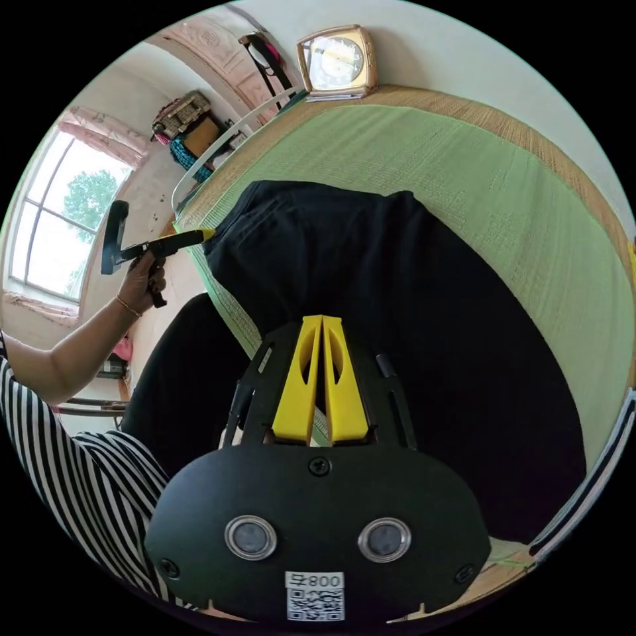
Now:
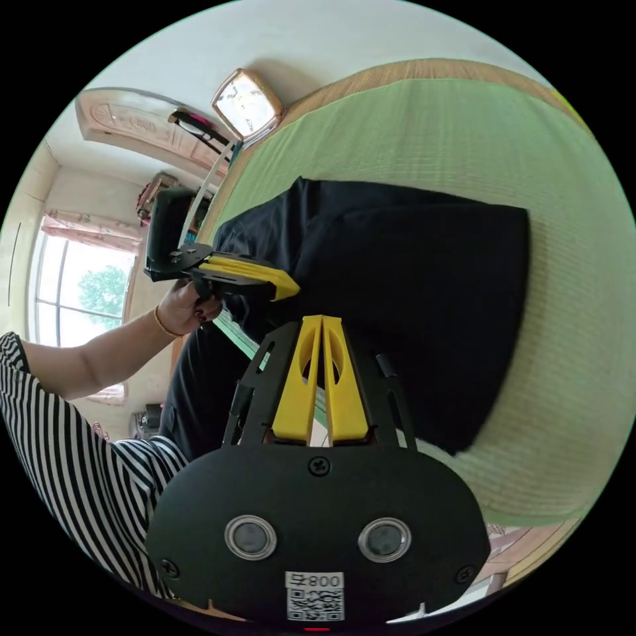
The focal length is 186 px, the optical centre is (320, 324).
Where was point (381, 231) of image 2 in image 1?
[482, 344]
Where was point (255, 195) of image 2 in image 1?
[313, 169]
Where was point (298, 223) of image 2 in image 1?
[389, 262]
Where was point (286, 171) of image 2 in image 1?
[370, 165]
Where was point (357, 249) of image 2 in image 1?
[456, 350]
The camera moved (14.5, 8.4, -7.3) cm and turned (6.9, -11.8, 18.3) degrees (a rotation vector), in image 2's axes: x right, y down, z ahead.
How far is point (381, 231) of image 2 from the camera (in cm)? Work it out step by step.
In image 1: (482, 344)
Lens distortion: too large to triangulate
Depth by eye ≈ 19.7 cm
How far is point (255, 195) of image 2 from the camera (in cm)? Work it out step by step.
In image 1: (313, 169)
Lens distortion: too large to triangulate
Depth by eye ≈ 45.2 cm
